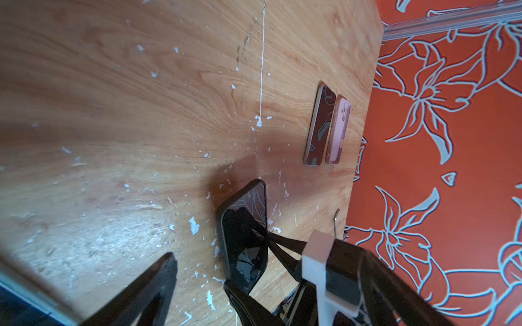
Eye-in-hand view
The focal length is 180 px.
What forward advance puts the fingertips level with the dark-cased phone at (x=244, y=234)?
0.095 metres
What lateral offset separates the dark-cased phone at (x=244, y=234) from the gripper's fingertips?
left: 0.023 metres
